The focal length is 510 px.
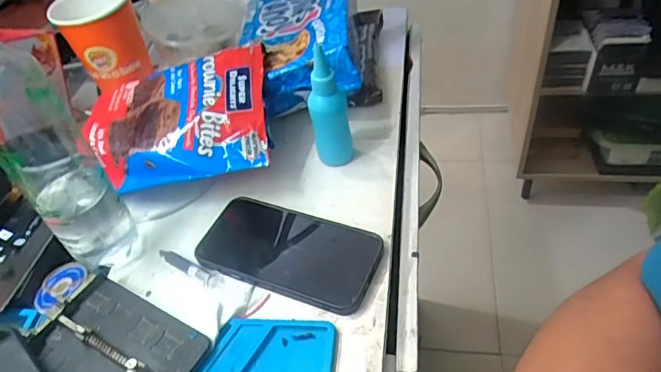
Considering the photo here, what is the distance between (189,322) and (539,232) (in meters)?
1.167

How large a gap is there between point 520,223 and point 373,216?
40.12 inches

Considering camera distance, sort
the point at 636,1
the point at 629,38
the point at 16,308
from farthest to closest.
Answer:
the point at 636,1 → the point at 629,38 → the point at 16,308

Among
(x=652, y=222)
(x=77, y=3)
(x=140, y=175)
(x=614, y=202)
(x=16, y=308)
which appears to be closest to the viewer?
(x=16, y=308)

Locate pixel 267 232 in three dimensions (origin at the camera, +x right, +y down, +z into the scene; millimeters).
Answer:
(-54, 40, 437)

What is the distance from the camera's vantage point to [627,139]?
1.198 meters

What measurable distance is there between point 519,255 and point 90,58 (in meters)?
1.134

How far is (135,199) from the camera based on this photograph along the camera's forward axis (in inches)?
19.55

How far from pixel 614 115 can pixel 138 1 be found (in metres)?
1.057

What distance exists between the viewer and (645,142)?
3.855ft

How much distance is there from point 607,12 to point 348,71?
0.844 meters

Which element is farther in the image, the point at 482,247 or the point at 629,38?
the point at 482,247

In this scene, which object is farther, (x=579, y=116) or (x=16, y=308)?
(x=579, y=116)

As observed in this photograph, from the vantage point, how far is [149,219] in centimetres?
48.9

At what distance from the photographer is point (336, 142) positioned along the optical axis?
482mm

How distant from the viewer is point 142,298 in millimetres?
406

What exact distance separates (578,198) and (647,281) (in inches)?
43.07

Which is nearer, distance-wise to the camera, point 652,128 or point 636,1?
point 636,1

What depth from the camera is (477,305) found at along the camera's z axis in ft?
3.927

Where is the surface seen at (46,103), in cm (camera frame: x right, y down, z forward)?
(-20.6, -6.0, 36.9)

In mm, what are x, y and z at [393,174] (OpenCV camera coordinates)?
(60, -11, 485)

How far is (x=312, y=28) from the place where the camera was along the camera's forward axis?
55.0 centimetres

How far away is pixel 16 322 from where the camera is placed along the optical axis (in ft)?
1.367
